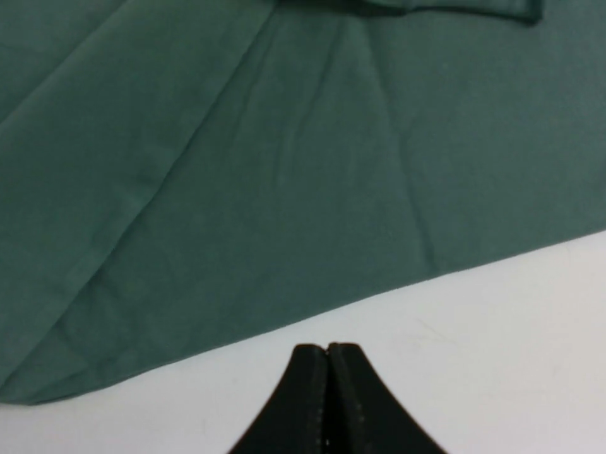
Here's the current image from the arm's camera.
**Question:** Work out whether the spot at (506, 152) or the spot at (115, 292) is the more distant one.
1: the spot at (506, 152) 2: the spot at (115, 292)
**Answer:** 2

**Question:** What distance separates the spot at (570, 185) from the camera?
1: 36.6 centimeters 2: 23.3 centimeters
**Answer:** 2

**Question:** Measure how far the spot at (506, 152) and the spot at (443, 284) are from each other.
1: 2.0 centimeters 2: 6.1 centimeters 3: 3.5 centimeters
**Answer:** 2

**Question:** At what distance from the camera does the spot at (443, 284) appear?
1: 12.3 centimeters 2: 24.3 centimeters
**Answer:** 2

